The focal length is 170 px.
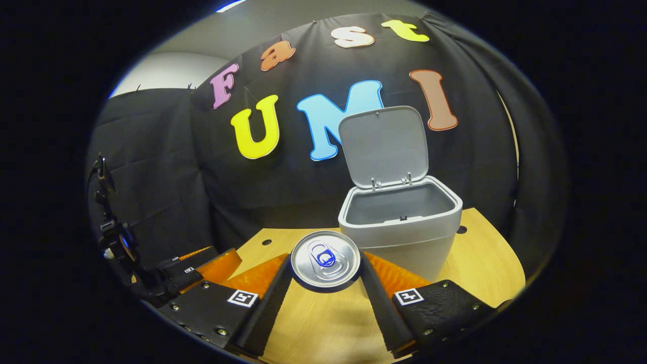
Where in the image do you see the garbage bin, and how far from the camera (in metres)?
(404, 227), 0.208 metres

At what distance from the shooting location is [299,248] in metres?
0.132

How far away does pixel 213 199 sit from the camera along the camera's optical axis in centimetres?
85.6

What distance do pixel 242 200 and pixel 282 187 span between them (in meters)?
0.283

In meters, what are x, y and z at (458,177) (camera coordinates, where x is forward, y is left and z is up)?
(0.516, -0.568, 0.049)

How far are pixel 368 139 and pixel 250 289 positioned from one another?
36.2 cm

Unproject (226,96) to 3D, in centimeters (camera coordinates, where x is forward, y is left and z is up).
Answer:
(63.0, 55.5, 58.0)

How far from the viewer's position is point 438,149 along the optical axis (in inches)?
19.83

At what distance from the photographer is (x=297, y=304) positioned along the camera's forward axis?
1.029 ft

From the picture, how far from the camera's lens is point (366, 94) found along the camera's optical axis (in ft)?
1.569

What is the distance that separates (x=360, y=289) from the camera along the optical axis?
13.44 inches

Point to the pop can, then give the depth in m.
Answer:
(326, 260), 0.122 m

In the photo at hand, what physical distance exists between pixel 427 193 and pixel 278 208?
659 millimetres

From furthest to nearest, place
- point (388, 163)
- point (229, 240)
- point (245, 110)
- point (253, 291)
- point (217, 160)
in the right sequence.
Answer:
1. point (229, 240)
2. point (217, 160)
3. point (245, 110)
4. point (388, 163)
5. point (253, 291)

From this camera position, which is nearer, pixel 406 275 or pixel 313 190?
pixel 406 275

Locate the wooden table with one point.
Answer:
(485, 263)

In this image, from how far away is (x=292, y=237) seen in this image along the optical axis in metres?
0.723

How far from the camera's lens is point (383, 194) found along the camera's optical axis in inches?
15.55

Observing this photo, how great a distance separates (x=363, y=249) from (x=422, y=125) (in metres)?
0.323

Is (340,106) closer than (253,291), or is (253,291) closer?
(253,291)
